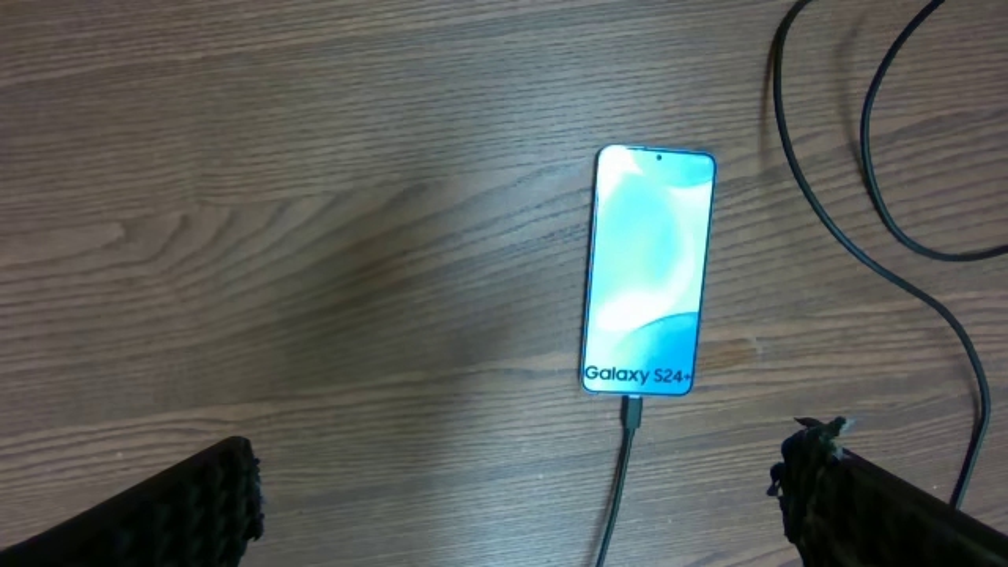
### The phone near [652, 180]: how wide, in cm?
7.4

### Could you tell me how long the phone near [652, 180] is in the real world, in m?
0.158

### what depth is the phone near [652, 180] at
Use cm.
31.8

